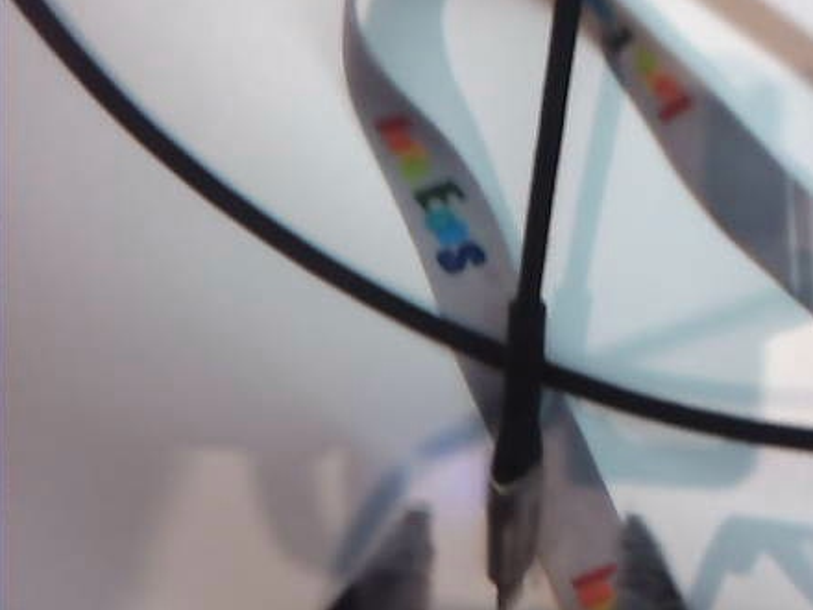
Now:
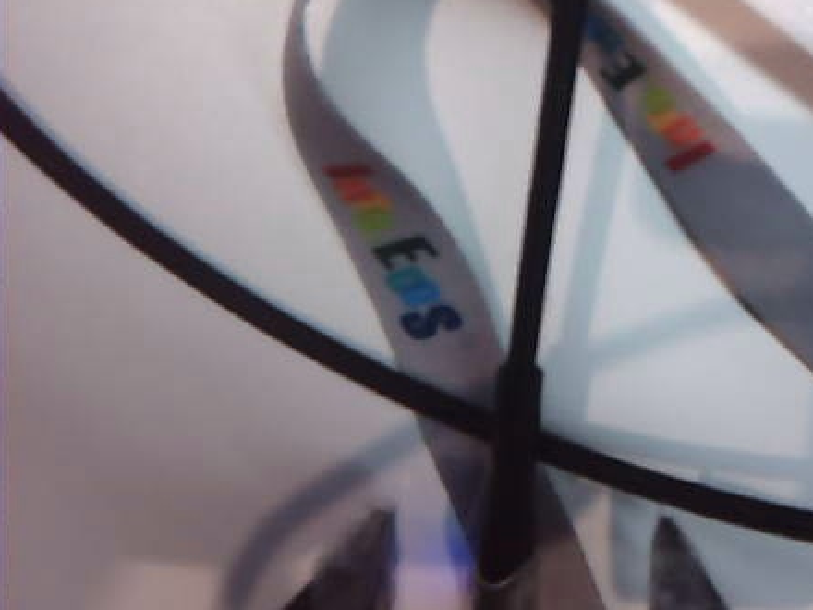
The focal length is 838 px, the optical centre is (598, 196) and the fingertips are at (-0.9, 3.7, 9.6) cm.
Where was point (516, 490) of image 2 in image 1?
[523, 409]
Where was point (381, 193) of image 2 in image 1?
[419, 143]
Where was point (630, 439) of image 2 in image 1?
[624, 363]
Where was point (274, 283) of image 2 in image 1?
[329, 227]
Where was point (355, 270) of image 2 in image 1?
[399, 212]
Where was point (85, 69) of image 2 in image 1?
[168, 41]
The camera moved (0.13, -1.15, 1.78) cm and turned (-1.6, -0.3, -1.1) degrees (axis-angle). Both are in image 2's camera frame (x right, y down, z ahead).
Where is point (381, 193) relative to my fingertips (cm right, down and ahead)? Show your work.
Match in image 1: (419, 143)
Lens distortion: small
Without the rotation = (419, 143) rotated by (1.6, 0.3, 1.1) degrees = (424, 116)
Parallax in y = 116 - 193 = -77 px
Pixels from centre = 116 - 196 = -80 px
Depth = (focal length × move down - pixels from centre × move ahead) / parallax = (838 × (-1.15) - (-80) × 1.78) / (-77) = (-963.7 - (-142.4)) / (-77) = -821.3 / (-77) = 10.7 cm
Right of the camera = (x - centre x) × depth / focal length = (381 - 598) × 10.7 / 838 = -2.8 cm
Down from the camera = (y - centre y) × depth / focal length = (193 - 196) × 10.7 / 838 = 0.0 cm
Offset = (right, down, depth) - fingertips = (-2.8, 0.0, 10.7) - (-0.9, 3.7, 9.6) = (-1.9, -3.7, 1.1) cm
Between the fingers? no
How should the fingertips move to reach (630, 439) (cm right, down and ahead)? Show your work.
Match in image 1: (624, 363)
Lens distortion: small
Without the rotation = (624, 363) rotated by (1.6, 0.3, 1.1) degrees = (625, 339)
Parallax in y = 339 - 439 = -100 px
Pixels from centre = 339 - 196 = 143 px
Depth = (focal length × move down - pixels from centre × move ahead) / parallax = (838 × (-1.15) - 143 × 1.78) / (-100) = (-963.7 - 254.54) / (-100) = -1218.24 / (-100) = 12.2 cm
Right of the camera = (x - centre x) × depth / focal length = (630 - 598) × 12.2 / 838 = 0.5 cm
Down from the camera = (y - centre y) × depth / focal length = (439 - 196) × 12.2 / 838 = 3.5 cm
Offset = (right, down, depth) - fingertips = (0.5, 3.5, 12.2) - (-0.9, 3.7, 9.6) = (1.4, -0.2, 2.6) cm
Between the fingers? no
